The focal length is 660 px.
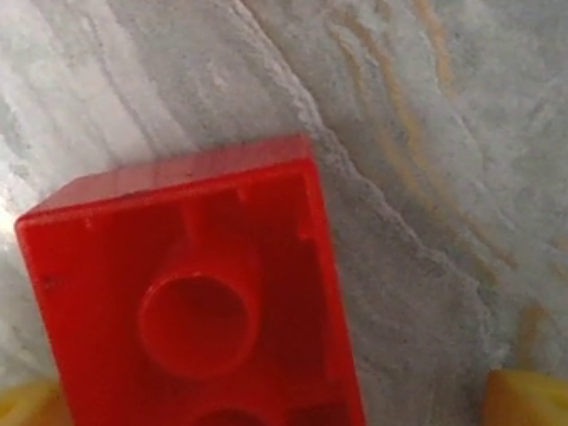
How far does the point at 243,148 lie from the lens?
0.276 ft

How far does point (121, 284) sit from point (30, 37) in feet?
0.116

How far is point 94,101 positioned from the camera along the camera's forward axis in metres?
0.087

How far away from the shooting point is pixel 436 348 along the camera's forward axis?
0.317ft

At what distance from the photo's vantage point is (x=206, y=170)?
0.238 feet

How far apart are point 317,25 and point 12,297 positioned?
0.058m

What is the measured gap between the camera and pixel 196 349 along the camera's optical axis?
74 millimetres

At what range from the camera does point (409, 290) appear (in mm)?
94

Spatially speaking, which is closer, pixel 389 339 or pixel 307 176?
pixel 307 176

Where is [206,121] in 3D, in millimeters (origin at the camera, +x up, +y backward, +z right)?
(12, -88, -10)

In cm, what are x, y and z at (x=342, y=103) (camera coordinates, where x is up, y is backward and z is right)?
(1.5, -8.7, 0.8)

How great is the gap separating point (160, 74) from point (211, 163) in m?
0.018

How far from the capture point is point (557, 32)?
0.084m

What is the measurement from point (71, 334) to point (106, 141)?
0.028m

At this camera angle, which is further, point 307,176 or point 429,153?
point 429,153

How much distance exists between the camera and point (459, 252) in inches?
3.65

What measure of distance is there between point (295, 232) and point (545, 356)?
0.046 meters

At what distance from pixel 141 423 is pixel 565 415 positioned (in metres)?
0.050

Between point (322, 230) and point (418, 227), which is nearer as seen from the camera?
point (322, 230)

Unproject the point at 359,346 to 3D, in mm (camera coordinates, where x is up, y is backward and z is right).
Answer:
(-19, -97, 11)

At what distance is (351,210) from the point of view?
91 millimetres
